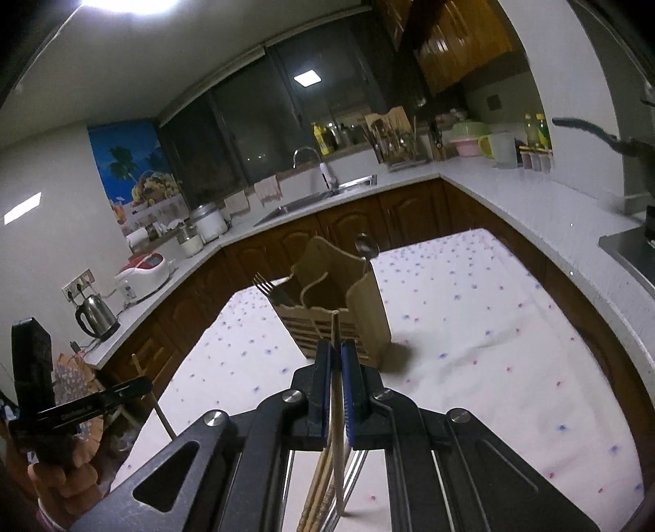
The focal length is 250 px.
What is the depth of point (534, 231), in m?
0.38
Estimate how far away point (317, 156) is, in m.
1.59
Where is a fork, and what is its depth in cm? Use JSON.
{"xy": [274, 292], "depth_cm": 36.7}
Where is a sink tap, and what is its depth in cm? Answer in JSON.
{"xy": [330, 183], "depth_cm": 167.4}
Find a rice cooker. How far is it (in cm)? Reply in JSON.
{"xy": [144, 274], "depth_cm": 105.0}
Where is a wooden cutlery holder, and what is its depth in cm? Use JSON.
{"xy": [335, 281], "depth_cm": 36.3}
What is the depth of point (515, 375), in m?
0.23
